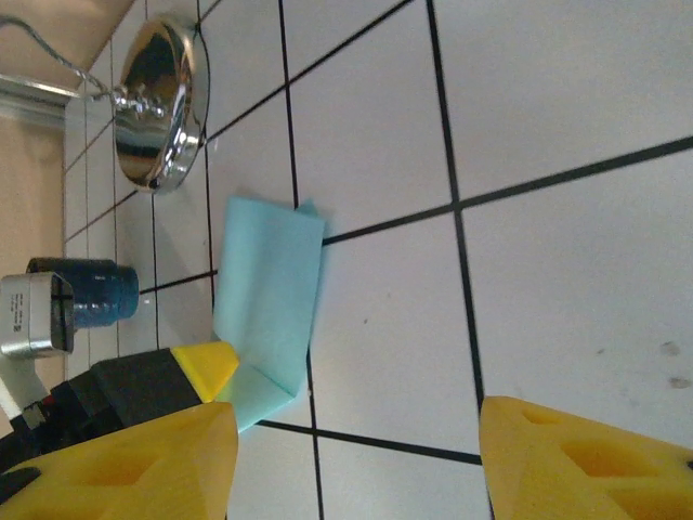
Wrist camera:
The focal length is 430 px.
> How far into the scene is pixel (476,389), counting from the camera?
0.166 m
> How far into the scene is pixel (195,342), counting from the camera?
0.325 m
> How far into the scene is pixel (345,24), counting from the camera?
0.222 m
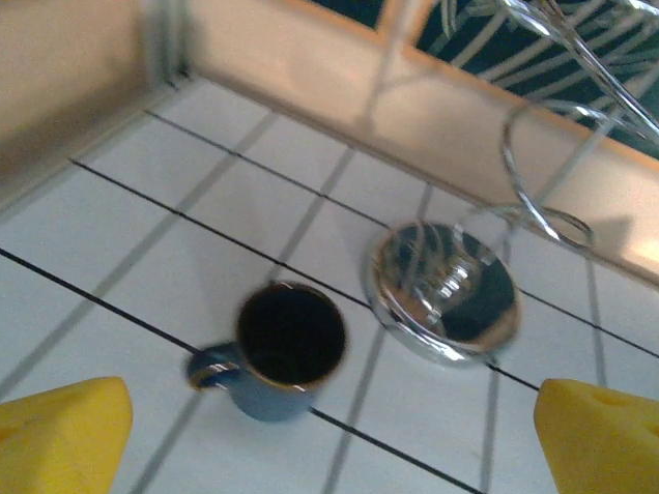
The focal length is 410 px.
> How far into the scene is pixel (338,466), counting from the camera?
0.259 m
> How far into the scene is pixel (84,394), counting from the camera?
0.080 m
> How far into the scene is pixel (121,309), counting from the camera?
0.286 m
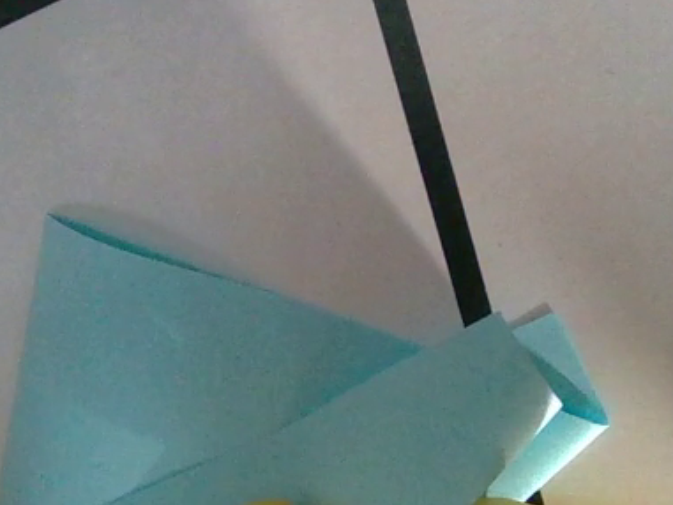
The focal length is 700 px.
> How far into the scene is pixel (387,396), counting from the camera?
0.088 m
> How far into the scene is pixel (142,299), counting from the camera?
0.102 m
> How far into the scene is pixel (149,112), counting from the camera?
0.098 m
